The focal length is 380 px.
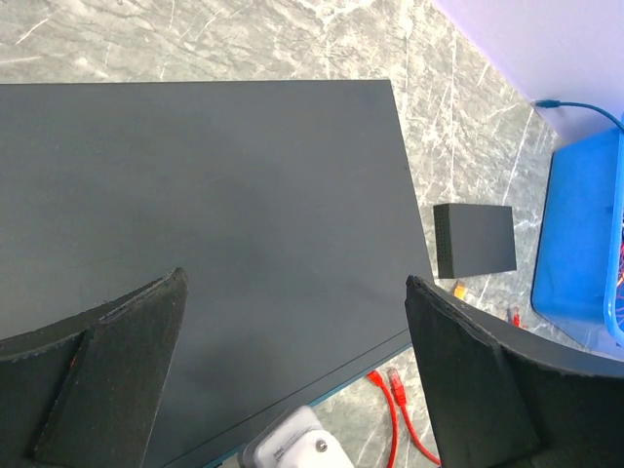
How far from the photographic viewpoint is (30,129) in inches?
9.27

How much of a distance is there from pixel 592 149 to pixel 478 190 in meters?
0.261

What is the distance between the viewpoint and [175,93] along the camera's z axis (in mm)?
288

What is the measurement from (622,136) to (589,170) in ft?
0.215

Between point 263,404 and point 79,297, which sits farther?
point 263,404

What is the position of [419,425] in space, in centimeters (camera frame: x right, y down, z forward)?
(13.6, 23.6, 47.3)

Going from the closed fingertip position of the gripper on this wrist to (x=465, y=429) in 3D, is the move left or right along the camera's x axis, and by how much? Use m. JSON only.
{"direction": "right", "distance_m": 0.044}

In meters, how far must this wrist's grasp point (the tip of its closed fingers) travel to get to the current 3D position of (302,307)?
0.195

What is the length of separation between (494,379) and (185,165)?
0.863 ft

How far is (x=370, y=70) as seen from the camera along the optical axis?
47.1 cm

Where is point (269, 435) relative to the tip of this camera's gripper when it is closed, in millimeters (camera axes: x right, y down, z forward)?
(-14, 81, 38)

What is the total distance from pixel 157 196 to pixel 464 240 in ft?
1.298

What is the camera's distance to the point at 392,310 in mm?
400

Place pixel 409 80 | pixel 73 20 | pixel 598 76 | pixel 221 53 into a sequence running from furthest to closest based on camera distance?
pixel 598 76
pixel 409 80
pixel 221 53
pixel 73 20

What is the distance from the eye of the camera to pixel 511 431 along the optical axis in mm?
71

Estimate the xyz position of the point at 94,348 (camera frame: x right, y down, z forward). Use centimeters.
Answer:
(-5.0, 2.6, 8.6)

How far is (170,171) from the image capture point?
0.282 m

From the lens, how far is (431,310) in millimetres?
118

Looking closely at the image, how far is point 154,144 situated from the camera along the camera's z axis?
277 millimetres

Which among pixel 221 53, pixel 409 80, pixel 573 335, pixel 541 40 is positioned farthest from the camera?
pixel 573 335

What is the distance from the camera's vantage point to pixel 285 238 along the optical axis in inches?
13.13

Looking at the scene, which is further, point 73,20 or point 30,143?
point 73,20

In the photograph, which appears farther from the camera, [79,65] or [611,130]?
[611,130]

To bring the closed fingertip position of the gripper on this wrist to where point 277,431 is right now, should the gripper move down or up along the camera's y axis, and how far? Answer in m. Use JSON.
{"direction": "down", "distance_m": 0.079}

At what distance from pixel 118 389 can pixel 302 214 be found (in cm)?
25.8

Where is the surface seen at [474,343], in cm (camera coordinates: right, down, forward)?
(3.8, 2.5, 8.7)

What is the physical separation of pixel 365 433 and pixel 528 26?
610 mm
